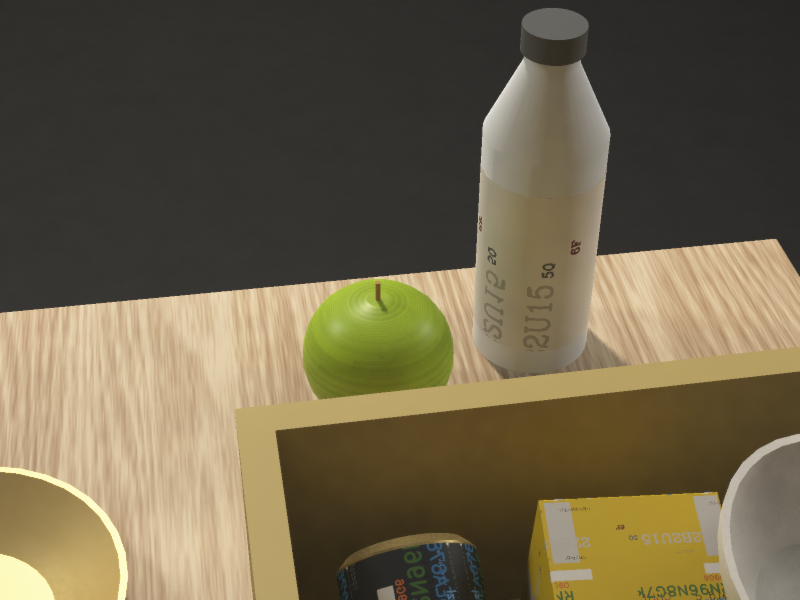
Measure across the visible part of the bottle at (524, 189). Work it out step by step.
Physical size ≈ 5.9 cm
Endpoints: (480, 187), (603, 193)
Size in the image = sqrt((603 - 480)^2 + (193 - 187)^2) = 123 px
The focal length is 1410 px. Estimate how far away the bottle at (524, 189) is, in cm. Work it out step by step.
Distance = focal length * physical size / size in the image = 1410 * 5.9 / 123 = 67.6 cm
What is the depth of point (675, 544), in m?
0.49
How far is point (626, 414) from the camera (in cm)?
54.7
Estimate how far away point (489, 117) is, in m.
0.66
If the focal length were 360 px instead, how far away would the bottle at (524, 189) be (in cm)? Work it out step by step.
Distance = focal length * physical size / size in the image = 360 * 5.9 / 123 = 17.3 cm
